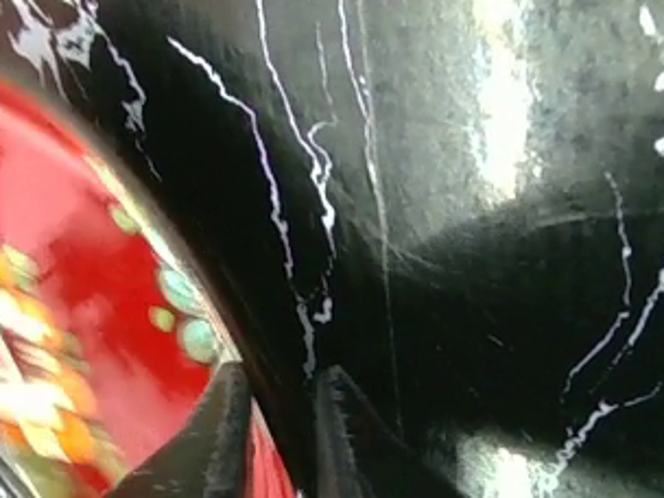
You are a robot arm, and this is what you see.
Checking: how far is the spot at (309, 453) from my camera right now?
15.5 centimeters.

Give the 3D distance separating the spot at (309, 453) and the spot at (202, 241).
4.4 centimeters.

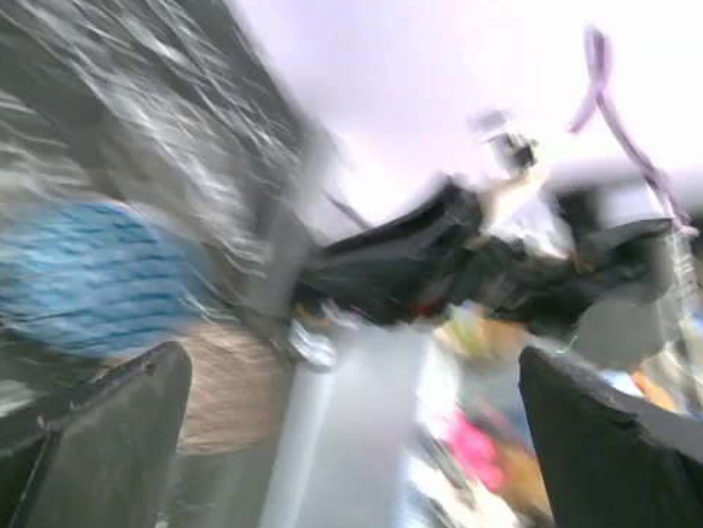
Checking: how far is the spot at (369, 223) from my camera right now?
93.8 centimeters.

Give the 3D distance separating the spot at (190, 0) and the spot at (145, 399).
63.9 centimeters.

